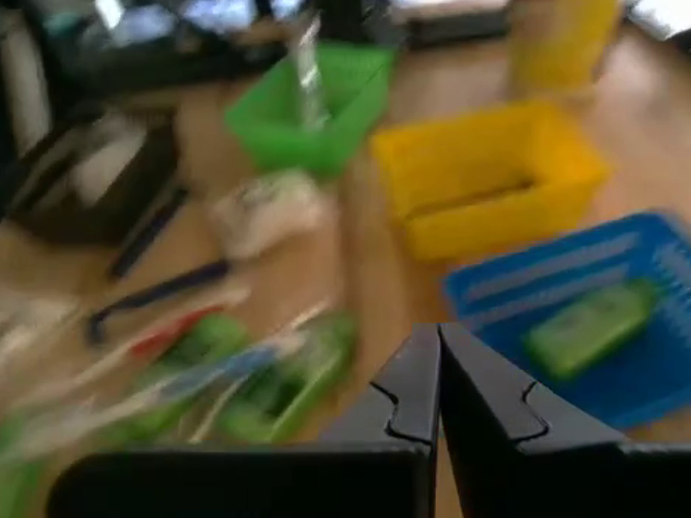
Depth-wise, of the surface at (x=5, y=109) and the surface at (x=455, y=373), the nearer is the surface at (x=455, y=373).
The surface at (x=292, y=216) appears at a camera distance of 38.7 cm.
Measured from the camera, the surface at (x=512, y=165) is 40.4 cm away.
The distance between the lens and the surface at (x=525, y=483) is 5.3 cm.
From where the picture was taken, the surface at (x=587, y=46) is about 42.7 cm away.
From the lens, the surface at (x=197, y=235) is about 41.8 cm away.
